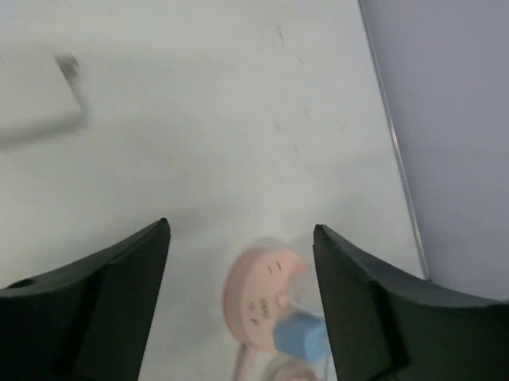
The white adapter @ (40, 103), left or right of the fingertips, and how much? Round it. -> 14 cm left
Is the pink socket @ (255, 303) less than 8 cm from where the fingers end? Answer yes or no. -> no
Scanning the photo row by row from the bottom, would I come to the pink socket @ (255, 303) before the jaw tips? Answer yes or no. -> yes
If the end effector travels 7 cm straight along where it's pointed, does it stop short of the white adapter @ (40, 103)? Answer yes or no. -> yes
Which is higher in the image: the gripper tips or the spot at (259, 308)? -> the gripper tips
